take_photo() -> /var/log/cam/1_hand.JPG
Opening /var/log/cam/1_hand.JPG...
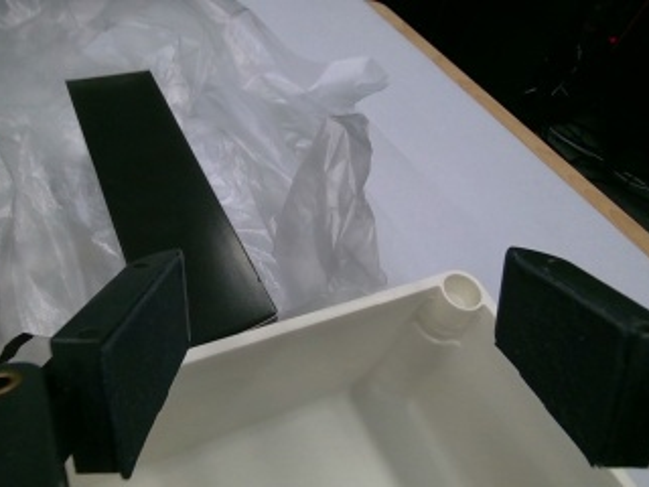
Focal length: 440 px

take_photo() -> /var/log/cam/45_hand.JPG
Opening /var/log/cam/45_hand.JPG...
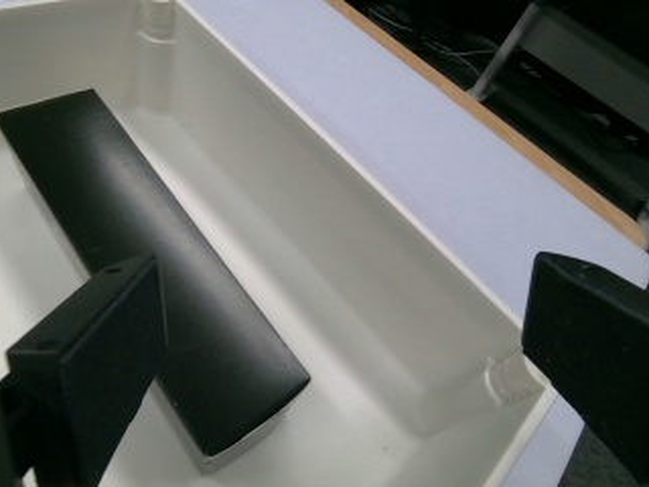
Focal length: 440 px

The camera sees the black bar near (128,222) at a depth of 0.186 meters.
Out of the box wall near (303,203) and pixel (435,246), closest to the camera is pixel (435,246).
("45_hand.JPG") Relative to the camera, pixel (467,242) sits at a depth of 0.330 meters.
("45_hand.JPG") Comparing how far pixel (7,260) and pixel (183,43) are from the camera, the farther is pixel (183,43).
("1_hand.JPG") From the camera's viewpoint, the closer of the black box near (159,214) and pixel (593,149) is the black box near (159,214).
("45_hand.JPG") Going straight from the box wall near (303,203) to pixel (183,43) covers 0.123 meters.
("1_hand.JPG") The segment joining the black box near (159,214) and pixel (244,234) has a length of 0.074 meters.
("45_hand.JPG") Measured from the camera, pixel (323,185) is 0.231 meters away.
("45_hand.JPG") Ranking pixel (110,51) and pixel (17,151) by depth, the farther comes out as pixel (110,51).
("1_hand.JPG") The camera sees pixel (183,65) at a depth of 0.325 meters.
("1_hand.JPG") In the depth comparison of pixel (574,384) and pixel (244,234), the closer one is pixel (574,384).
